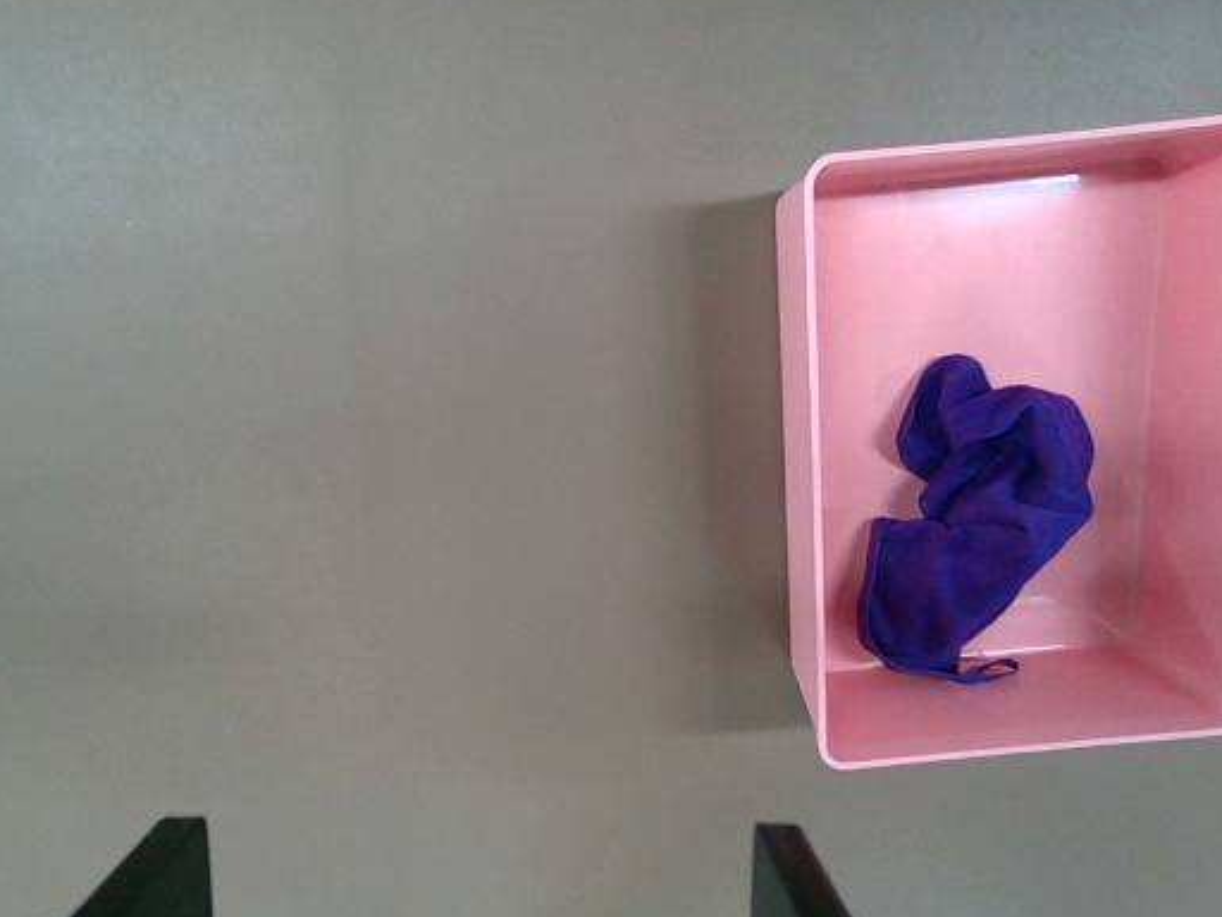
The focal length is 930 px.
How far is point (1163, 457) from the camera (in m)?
0.554
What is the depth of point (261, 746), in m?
0.618
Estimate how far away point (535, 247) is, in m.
0.535
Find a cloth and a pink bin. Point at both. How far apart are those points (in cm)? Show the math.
Cloth: at (974, 512), depth ≈ 52.8 cm
Pink bin: at (803, 457), depth ≈ 50.0 cm
Difference in the image plane ≈ 11.1 cm
Depth difference = 52.8 - 50.0 = 2.8 cm
Distance = √(difference in the image plane² + depth difference²) = √(11.1² + 2.8²) = 11.4 cm
